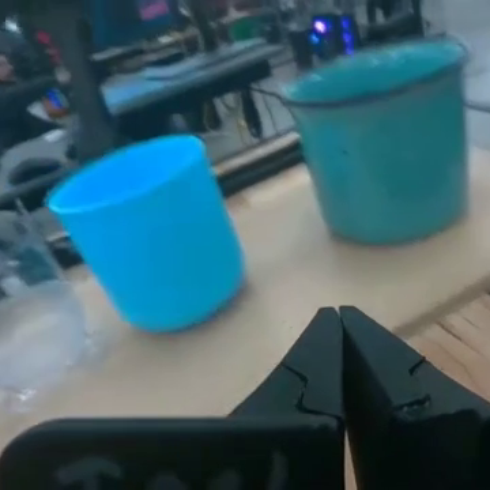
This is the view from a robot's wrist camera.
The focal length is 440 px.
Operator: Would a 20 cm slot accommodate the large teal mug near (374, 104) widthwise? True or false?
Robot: true
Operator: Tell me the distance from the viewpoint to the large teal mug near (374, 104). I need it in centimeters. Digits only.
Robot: 21.9
